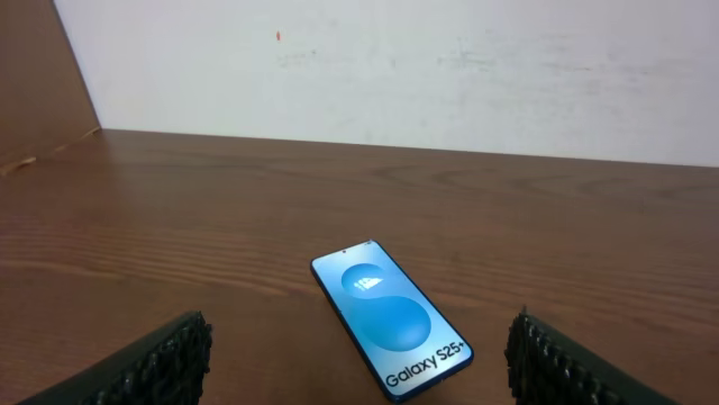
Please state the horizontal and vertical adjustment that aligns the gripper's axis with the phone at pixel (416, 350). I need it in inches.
1.6 right, 5.7 down
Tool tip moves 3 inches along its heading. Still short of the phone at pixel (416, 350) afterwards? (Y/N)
Y
